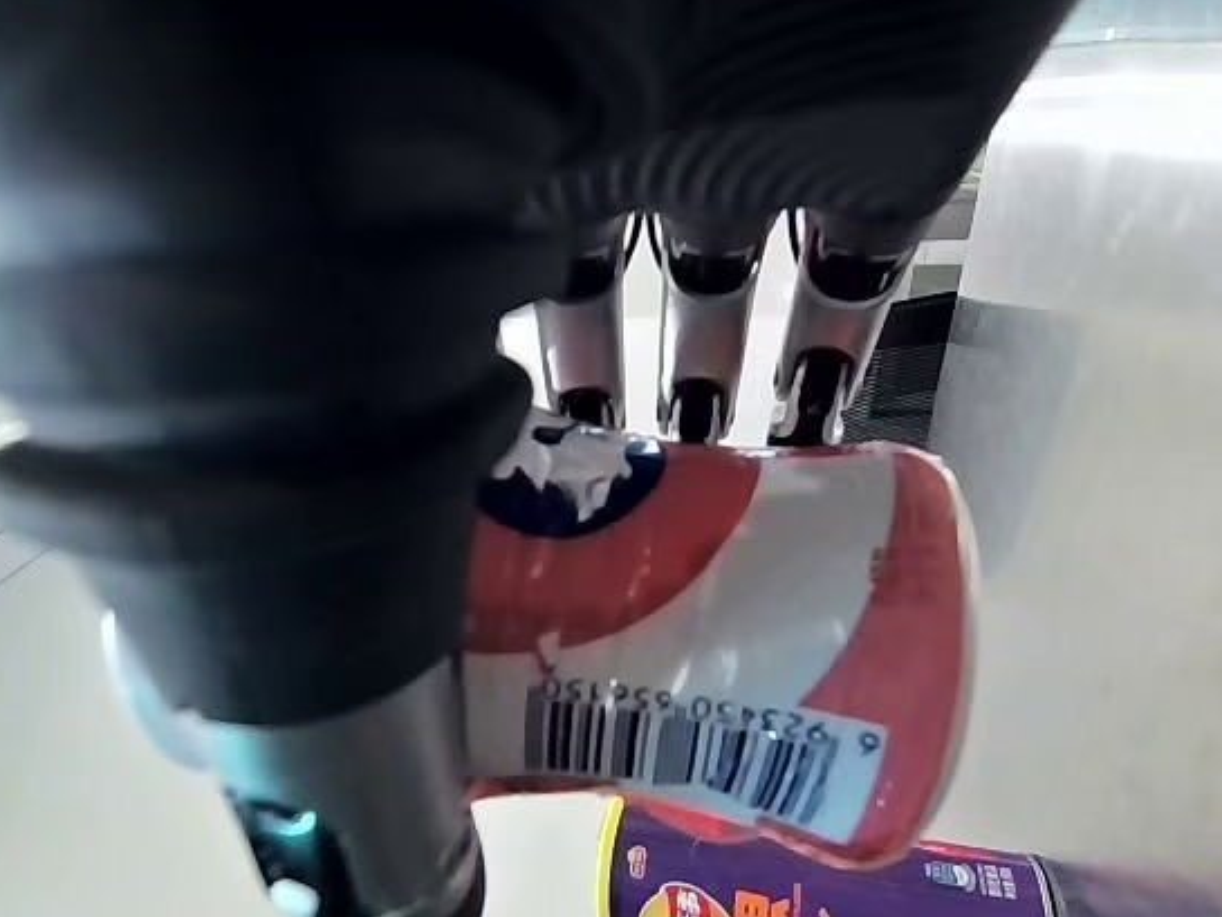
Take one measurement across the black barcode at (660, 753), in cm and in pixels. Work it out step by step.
Physical span: about 4.1 cm
Endpoints: (525, 731), (826, 782)
Span in the image = sqrt((826 - 525)^2 + (782 - 731)^2) = 305 px
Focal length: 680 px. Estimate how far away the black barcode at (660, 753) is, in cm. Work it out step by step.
Depth = focal length * physical span / span in the image = 680 * 4.1 / 305 = 9.1 cm
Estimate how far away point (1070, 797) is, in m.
0.287
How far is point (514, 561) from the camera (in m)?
0.095
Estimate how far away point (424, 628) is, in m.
0.068
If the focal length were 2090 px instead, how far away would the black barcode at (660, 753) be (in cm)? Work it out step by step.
Depth = focal length * physical span / span in the image = 2090 * 4.1 / 305 = 28.1 cm
